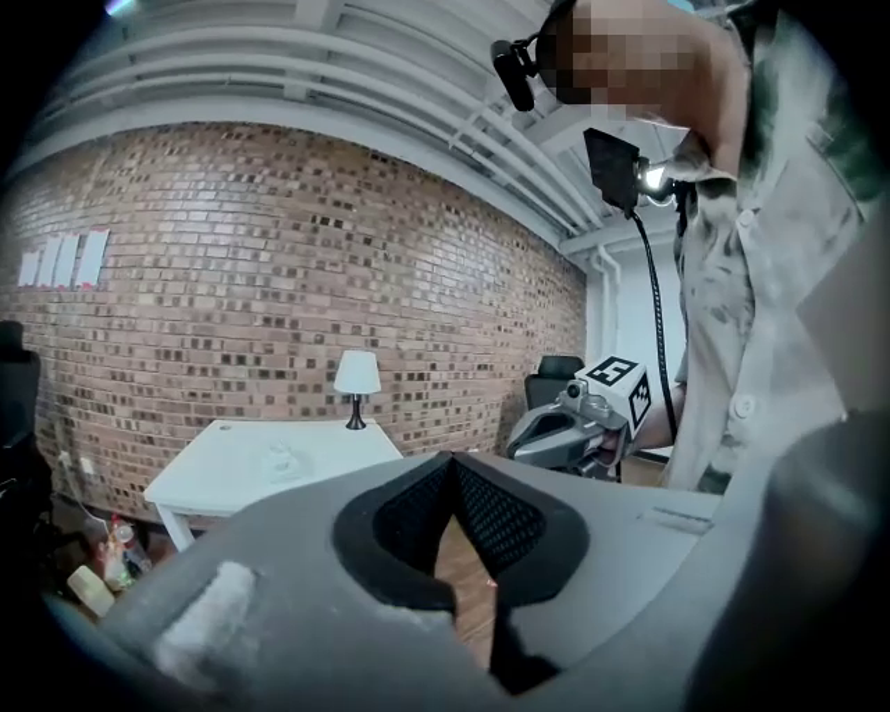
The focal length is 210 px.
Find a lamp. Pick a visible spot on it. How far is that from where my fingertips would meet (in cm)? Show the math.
Where the fingertips would meet: at (461, 449), depth ≈ 11.0 cm
Lamp: at (356, 378), depth ≈ 85.3 cm
Forward = object depth - fingertip depth = 85.3 - 11.0 = 74.3 cm
Right of the fingertips ≈ -39.6 cm
Down from the fingertips ≈ 5.6 cm
Distance = √(forward² + right² + down²) = √(74.3² + (-39.6)² + 5.6²) = 84.4 cm
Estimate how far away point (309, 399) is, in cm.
88.3
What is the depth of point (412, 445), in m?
1.196
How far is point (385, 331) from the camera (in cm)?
108.4
